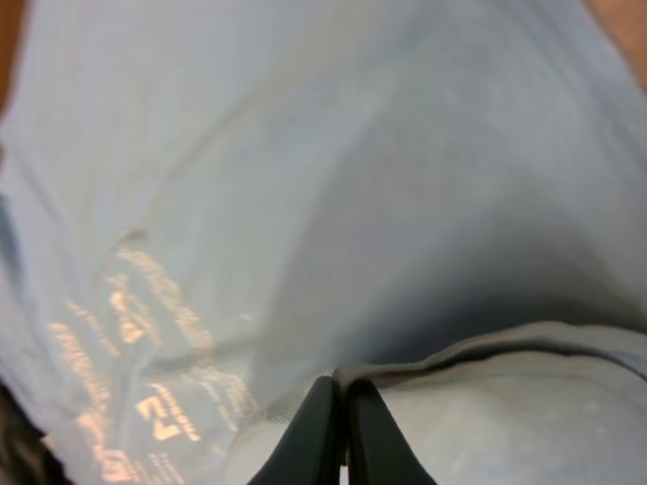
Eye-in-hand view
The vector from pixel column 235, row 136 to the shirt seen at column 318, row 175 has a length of 4.9 cm.
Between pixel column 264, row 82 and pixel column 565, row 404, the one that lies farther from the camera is pixel column 264, row 82.
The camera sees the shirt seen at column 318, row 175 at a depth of 18.8 cm.
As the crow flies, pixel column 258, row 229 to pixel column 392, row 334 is 8.3 cm.
